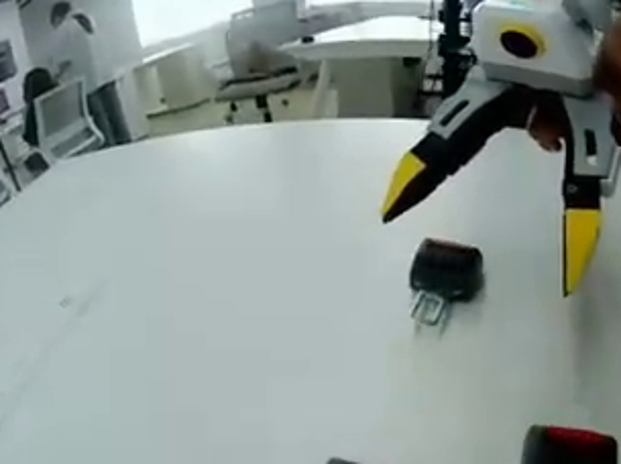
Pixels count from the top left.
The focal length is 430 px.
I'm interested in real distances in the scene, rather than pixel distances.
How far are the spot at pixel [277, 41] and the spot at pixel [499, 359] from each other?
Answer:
That's roughly 311.8 cm.
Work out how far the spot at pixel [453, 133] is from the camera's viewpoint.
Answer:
Close to 26.7 cm.
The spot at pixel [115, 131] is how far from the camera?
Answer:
361.9 cm.
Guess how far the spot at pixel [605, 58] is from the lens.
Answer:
Roughly 23.2 cm from the viewpoint.
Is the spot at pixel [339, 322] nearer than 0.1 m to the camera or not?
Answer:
nope
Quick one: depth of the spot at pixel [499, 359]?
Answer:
About 25.8 cm from the camera.
